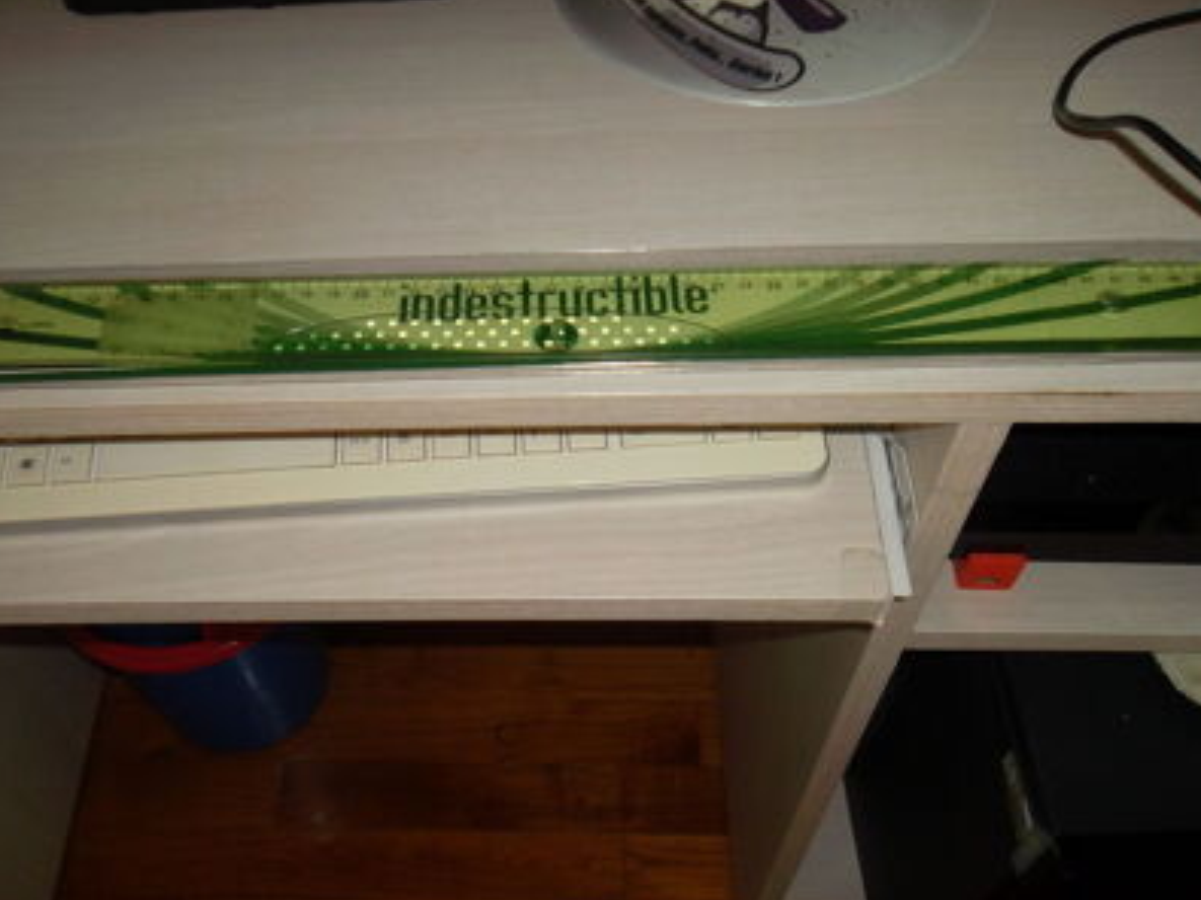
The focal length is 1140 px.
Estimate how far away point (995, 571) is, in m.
0.52
